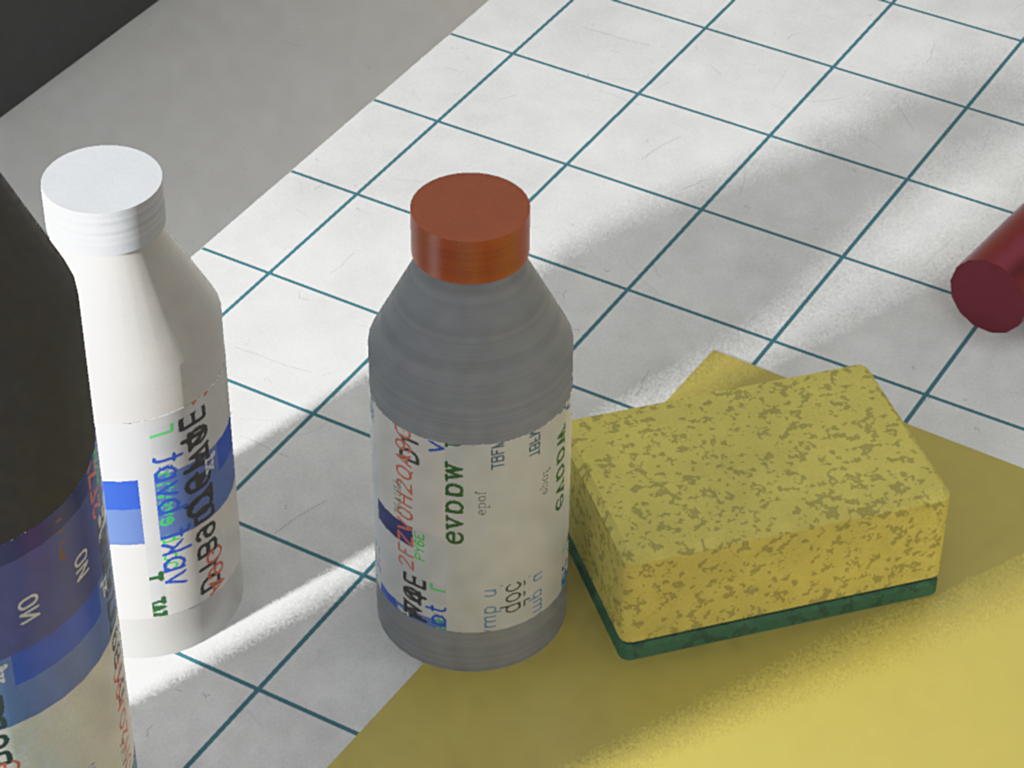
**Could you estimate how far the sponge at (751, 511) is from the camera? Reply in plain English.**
The distance from the camera to the sponge at (751, 511) is 70.9 centimeters.

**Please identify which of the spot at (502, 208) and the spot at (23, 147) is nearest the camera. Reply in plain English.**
Between the spot at (502, 208) and the spot at (23, 147), the one that comes first in depth is the spot at (502, 208).

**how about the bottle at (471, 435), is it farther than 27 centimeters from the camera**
Yes.

